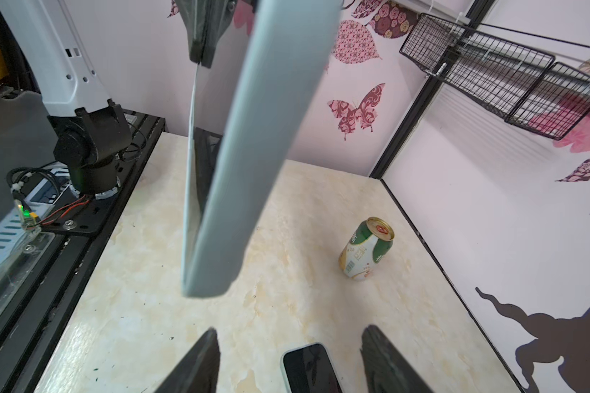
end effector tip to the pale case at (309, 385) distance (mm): 281
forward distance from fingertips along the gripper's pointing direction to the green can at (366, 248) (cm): 29.0
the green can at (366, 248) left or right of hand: right
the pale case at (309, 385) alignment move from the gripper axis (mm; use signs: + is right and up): [23, -252]
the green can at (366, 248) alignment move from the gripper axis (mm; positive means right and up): [132, -165]
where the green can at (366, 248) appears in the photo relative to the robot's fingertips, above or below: above
